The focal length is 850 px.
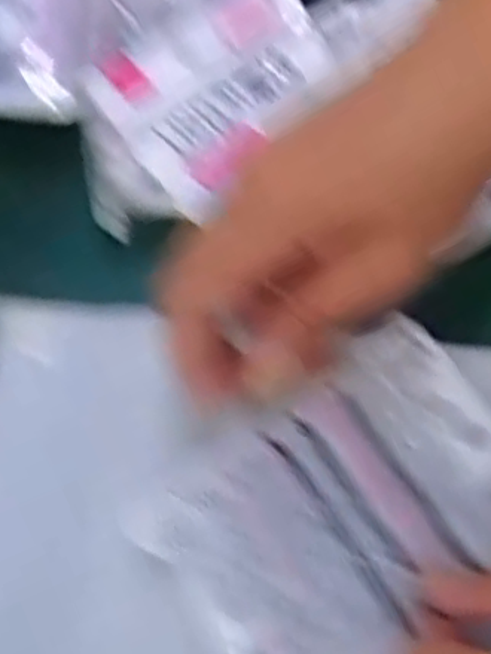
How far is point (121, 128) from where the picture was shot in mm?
354

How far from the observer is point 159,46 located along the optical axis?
14.45 inches

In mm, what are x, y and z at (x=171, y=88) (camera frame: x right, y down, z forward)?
(-30, -96, 362)

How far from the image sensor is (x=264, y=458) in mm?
296

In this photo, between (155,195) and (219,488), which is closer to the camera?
(219,488)

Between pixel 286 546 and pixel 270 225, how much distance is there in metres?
0.11

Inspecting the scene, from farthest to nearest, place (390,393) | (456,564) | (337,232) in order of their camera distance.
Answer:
(390,393)
(456,564)
(337,232)

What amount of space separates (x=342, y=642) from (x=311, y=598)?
0.71 inches

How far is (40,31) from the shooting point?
374 mm

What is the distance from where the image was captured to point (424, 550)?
0.29m

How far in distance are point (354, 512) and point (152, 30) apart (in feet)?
0.71

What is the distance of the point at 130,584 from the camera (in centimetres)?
29.2

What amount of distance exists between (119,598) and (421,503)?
11.3cm

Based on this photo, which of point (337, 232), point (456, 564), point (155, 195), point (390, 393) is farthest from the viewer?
point (155, 195)

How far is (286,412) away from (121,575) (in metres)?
0.08

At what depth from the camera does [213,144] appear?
0.36m

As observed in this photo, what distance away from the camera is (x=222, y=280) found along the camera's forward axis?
267 mm

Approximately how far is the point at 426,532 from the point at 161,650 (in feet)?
0.33

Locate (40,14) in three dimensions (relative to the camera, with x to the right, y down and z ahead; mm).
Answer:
(-87, -132, 380)

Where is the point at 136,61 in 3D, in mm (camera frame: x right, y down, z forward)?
(-44, -106, 361)

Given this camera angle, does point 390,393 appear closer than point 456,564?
No

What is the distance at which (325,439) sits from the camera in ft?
1.00
